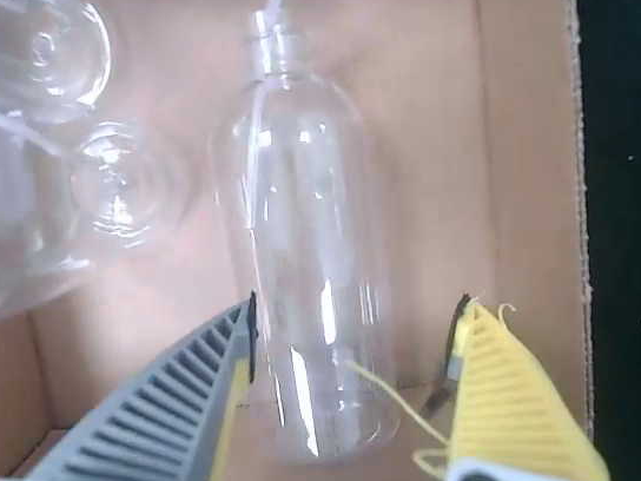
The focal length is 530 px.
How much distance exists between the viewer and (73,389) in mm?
174

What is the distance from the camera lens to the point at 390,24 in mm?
160

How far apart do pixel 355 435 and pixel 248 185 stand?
0.266 ft

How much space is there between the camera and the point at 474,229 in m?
0.166

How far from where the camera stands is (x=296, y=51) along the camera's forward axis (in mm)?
165

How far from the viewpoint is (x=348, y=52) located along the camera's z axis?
0.163 metres

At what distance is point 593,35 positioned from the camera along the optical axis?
16.6cm

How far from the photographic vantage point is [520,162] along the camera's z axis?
0.467ft

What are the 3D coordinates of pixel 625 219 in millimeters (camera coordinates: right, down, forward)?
(97, -7, 172)

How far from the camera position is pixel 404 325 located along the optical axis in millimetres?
171

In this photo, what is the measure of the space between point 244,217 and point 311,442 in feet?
0.231

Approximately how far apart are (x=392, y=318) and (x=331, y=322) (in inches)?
0.77

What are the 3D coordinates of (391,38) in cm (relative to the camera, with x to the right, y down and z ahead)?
(2.1, -6.0, 16.0)

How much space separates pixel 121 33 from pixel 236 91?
0.122ft
